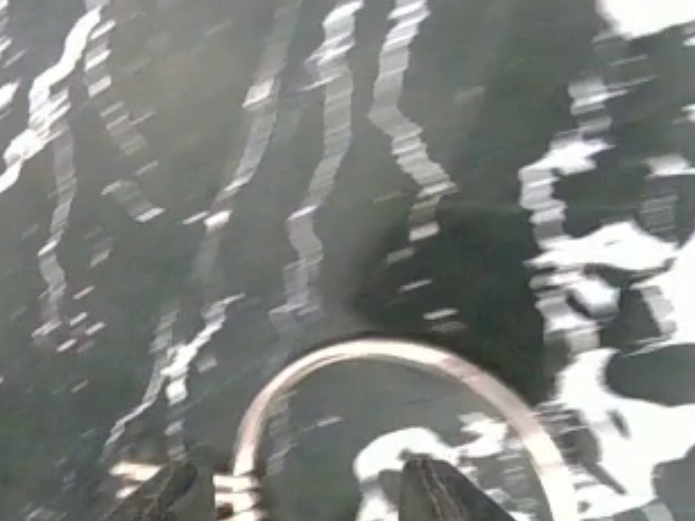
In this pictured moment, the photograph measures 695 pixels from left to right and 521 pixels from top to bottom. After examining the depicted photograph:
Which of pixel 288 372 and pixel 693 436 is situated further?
pixel 288 372

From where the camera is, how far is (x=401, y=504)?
0.188 metres

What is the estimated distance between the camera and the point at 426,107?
178 millimetres

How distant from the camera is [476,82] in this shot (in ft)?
0.568

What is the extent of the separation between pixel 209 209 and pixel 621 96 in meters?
0.090

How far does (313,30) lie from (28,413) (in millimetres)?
132

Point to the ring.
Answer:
(381,352)

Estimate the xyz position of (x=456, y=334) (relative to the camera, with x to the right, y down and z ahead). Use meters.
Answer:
(0.023, 0.016, 0.188)

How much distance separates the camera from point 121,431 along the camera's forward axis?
229 millimetres

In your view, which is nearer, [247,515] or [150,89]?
[150,89]

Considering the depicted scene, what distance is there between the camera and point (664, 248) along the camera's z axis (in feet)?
0.553

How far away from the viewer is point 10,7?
20.6cm

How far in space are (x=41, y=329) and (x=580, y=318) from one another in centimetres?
13.6

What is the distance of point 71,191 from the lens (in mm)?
214

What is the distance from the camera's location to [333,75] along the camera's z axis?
0.599 feet

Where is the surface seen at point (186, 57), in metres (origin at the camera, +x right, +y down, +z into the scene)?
(-0.034, -0.042, 0.193)

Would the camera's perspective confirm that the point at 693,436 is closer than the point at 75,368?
Yes

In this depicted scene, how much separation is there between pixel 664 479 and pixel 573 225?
0.056 metres
